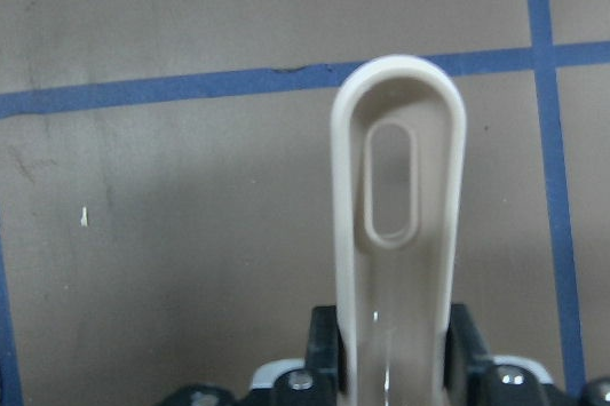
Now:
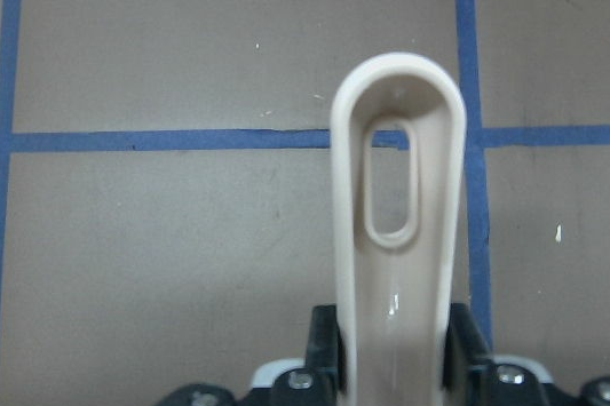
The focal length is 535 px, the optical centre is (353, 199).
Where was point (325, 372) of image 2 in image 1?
on the gripper
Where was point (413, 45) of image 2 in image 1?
out of view
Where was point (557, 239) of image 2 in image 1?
[83, 223]
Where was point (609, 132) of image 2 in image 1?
[139, 88]
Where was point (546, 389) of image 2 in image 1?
on the gripper
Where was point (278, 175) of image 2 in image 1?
out of view
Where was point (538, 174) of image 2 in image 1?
[54, 147]
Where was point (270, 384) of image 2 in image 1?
on the gripper
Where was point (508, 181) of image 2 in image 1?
[17, 159]
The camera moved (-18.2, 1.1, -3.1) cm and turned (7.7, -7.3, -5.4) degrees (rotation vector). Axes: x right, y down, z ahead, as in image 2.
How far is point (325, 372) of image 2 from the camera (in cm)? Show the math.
Match in image 1: it moves with the camera, so can't triangulate
Depth ≈ 11.7 cm
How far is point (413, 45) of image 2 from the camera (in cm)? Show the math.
Match in image 1: out of view, so can't triangulate
Depth ≈ 27.1 cm
